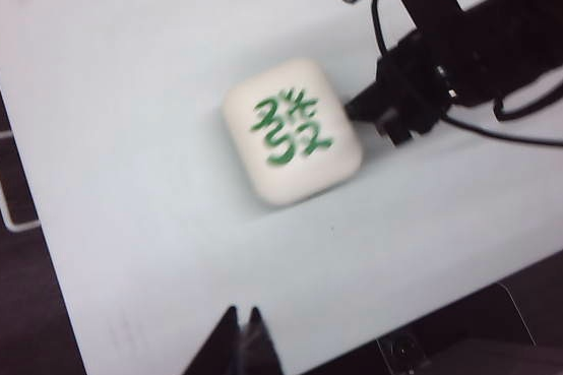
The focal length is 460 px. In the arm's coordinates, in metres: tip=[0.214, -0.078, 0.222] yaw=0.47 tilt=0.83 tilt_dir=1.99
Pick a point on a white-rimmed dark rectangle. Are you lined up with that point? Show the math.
White-rimmed dark rectangle: at (8, 179)
Spot straight below the gripper: (251, 300)
Gap right in the picture ≈ -0.210 m
Gap up in the picture ≈ 0.092 m
Picture right, in the arm's axes = (cos(yaw), sin(yaw)) = (cos(0.47), sin(0.47)) = (0.892, 0.453)
Picture up, in the arm's axes = (-sin(yaw), cos(yaw)) = (-0.453, 0.892)
Move = gap right · picture right + gap up · picture up = -0.210 · (0.892, 0.453) + 0.092 · (-0.453, 0.892) = (-0.229, -0.013) m
New position = tip + move = (0.214, -0.078) + (-0.229, -0.013) = (-0.015, -0.091) m
Distance to move = √((-0.229)² + (-0.013)²) = 0.229 m
Lined up (within 0.02 m)? 0.229 ≥ 0.02, so no
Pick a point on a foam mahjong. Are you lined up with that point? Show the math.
Foam mahjong: at (290, 131)
Spot straight below the gripper: (251, 300)
Gap right in the picture ≈ 0.023 m
Gap up in the picture ≈ 0.116 m
Picture right, in the arm's axes = (cos(yaw), sin(yaw)) = (cos(0.47), sin(0.47)) = (0.892, 0.453)
Picture up, in the arm's axes = (-sin(yaw), cos(yaw)) = (-0.453, 0.892)
Move = gap right · picture right + gap up · picture up = 0.023 · (0.892, 0.453) + 0.116 · (-0.453, 0.892) = (-0.032, 0.114) m
New position = tip + move = (0.214, -0.078) + (-0.032, 0.114) = (0.182, 0.036) m
Distance to move = √((-0.032)² + 0.114²) = 0.118 m
Lined up (within 0.02 m)? 0.118 ≥ 0.02, so no
